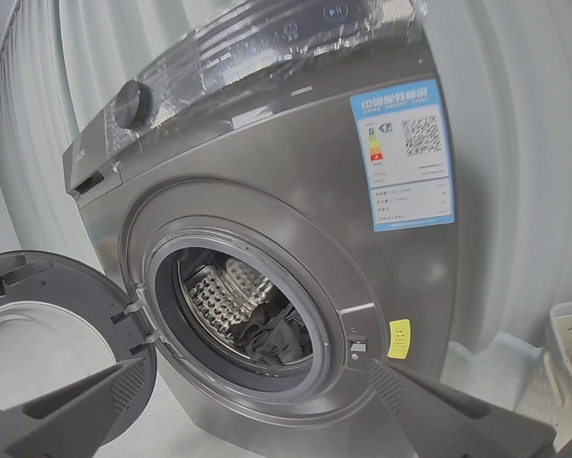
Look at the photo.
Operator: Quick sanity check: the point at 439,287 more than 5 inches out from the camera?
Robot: yes
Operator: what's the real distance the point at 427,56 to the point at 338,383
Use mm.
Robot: 365 millimetres
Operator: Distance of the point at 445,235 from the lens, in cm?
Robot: 18.4 centimetres
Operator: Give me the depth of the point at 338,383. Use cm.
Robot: 29.1 centimetres
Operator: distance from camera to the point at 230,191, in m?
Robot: 0.244 metres
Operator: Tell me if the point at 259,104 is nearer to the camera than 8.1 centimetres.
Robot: no
